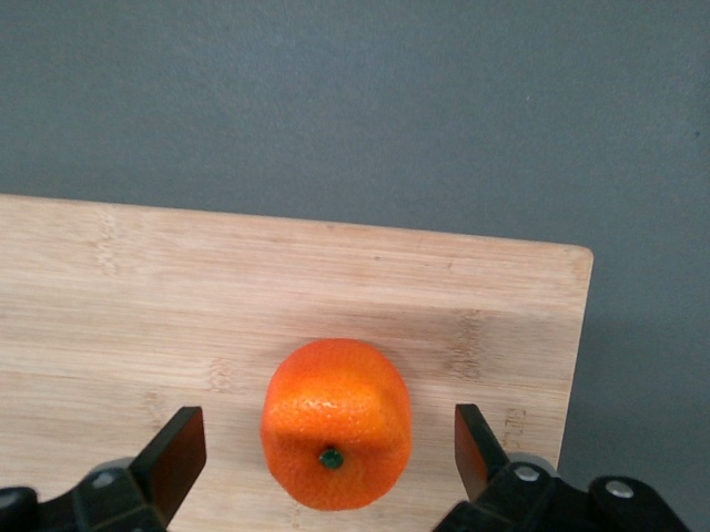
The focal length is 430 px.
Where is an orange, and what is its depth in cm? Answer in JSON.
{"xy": [336, 418], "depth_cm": 16.6}
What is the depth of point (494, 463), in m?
0.115
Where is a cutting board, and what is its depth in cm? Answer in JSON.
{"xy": [141, 313], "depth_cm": 21.9}
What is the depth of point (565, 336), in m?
0.212
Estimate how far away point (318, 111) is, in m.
0.213
